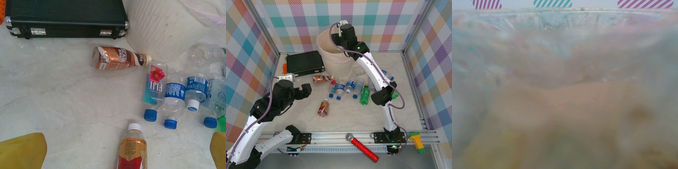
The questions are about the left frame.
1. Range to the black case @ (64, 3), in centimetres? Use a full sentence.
The black case @ (64, 3) has a depth from the camera of 42.3 cm.
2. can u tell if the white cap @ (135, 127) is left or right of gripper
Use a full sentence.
Compared with the jaws, the white cap @ (135, 127) is off to the right.
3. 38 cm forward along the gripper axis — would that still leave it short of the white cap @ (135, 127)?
no
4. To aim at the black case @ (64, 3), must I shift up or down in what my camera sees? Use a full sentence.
As shown by the wrist cam, the gripper reaches the black case @ (64, 3) in aim by moving up.
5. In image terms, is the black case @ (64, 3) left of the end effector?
yes
